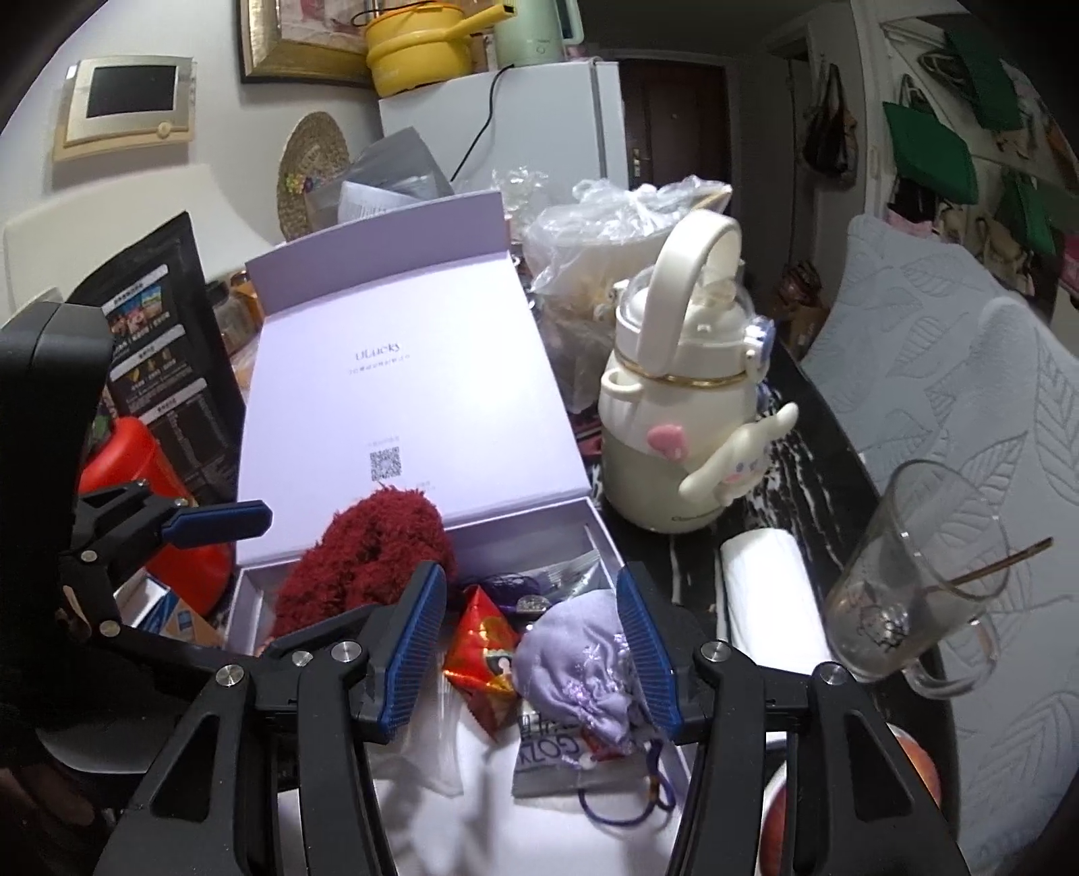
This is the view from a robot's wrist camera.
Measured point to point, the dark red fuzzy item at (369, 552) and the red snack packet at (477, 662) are 6.9 centimetres apart.
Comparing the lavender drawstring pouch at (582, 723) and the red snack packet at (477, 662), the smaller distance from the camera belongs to the lavender drawstring pouch.
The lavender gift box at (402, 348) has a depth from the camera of 26.9 centimetres.
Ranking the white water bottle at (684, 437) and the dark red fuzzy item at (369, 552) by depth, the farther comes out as the white water bottle.
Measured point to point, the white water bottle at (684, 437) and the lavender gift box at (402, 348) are 19.1 centimetres apart.
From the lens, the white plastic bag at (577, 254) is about 27.0 centimetres away.
